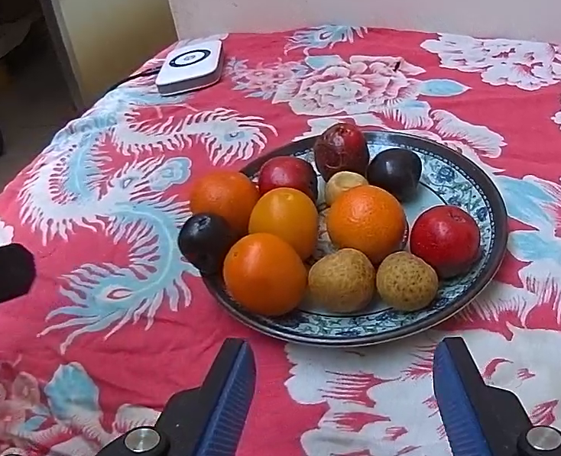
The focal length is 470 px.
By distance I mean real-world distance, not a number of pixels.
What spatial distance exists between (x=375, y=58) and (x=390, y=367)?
30.3 cm

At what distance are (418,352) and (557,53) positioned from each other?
0.350m

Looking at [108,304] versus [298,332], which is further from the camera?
[108,304]

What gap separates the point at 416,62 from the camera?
378 mm

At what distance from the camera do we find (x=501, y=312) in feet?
0.576

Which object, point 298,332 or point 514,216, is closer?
point 298,332

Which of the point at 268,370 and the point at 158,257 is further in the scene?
the point at 158,257

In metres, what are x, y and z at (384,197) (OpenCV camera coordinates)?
(0.044, -0.013, 0.195)

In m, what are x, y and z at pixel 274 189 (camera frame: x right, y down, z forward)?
(-0.003, -0.019, 0.226)

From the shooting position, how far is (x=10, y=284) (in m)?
0.146

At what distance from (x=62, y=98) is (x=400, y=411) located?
2151 millimetres

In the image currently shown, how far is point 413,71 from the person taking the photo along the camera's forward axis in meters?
0.367

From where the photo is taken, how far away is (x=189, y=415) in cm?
8.8

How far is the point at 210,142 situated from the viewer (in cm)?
32.2

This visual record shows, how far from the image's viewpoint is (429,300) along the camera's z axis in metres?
0.175

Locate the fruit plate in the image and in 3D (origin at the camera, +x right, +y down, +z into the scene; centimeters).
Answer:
(488, 205), at (9.9, -1.1, 21.1)

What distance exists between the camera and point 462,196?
0.226 metres

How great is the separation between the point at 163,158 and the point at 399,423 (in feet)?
0.802
